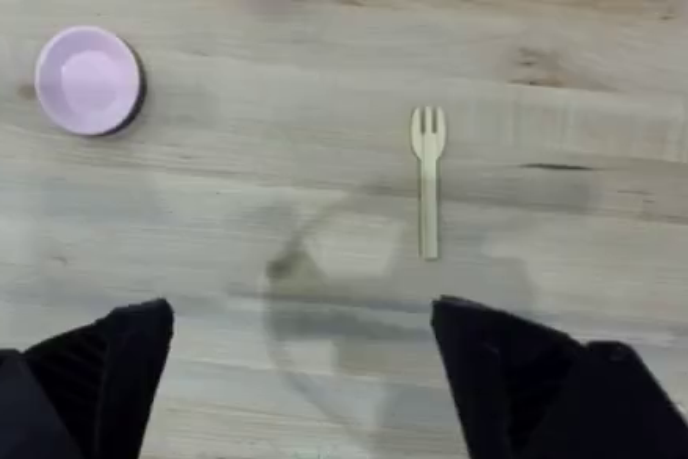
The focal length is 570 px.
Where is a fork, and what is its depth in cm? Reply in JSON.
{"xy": [428, 135], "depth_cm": 42.8}
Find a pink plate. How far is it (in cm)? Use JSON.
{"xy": [88, 77], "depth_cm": 43.2}
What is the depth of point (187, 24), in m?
0.43
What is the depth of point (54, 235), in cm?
45.0
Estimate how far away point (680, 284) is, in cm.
43.6
